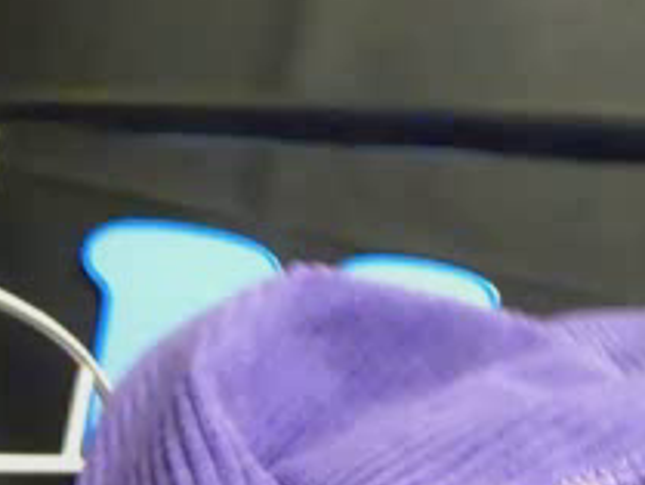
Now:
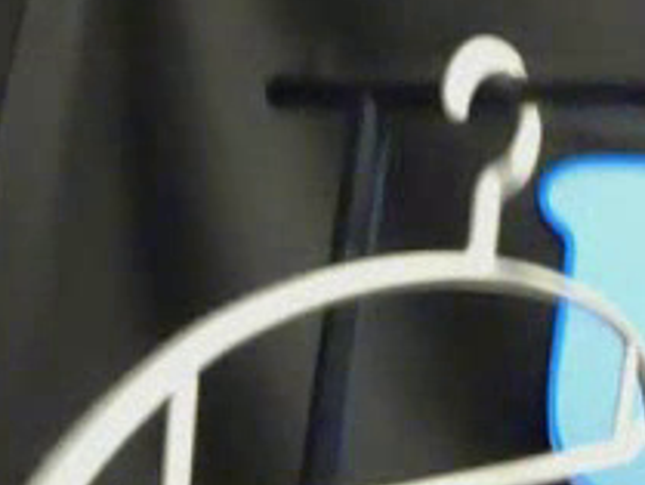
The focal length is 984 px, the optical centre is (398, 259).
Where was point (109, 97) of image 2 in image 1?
out of view
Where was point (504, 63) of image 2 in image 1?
out of view
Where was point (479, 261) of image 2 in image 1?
out of view
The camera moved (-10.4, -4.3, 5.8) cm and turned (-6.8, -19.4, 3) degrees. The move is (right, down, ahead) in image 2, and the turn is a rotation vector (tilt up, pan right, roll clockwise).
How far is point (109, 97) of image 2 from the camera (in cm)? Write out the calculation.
Match in image 1: out of view, so can't triangulate
Depth by eye ≈ 89.0 cm
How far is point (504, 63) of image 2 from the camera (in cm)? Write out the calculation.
Match in image 1: out of view, so can't triangulate
Depth by eye ≈ 37.2 cm
